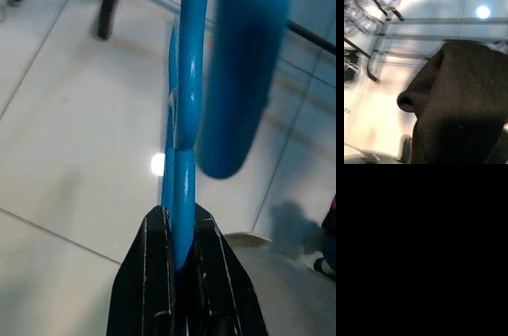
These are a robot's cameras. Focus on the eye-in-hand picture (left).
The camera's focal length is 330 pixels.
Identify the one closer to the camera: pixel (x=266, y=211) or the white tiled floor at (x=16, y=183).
the white tiled floor at (x=16, y=183)
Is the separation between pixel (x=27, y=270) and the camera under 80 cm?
yes
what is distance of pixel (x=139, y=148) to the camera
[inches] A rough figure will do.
around 26 in
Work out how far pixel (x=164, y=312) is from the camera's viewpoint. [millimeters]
around 64 mm
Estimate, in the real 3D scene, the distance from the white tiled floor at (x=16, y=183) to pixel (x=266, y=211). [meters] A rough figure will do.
around 0.52 m
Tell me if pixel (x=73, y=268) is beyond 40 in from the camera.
no
